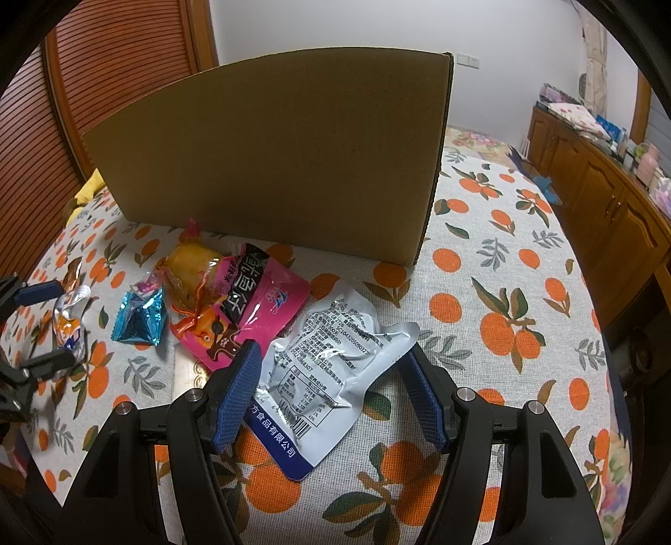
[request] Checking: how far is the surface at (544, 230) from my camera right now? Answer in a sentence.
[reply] The depth is 167 mm.
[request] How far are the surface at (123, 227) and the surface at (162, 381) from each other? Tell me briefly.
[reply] Around 207 mm, point to point.
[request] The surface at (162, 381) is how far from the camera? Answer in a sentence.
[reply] It's roughly 115 mm from the lens.
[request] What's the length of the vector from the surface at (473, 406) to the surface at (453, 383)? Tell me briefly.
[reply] Around 14 mm.
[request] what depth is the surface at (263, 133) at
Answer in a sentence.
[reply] Its depth is about 108 mm.
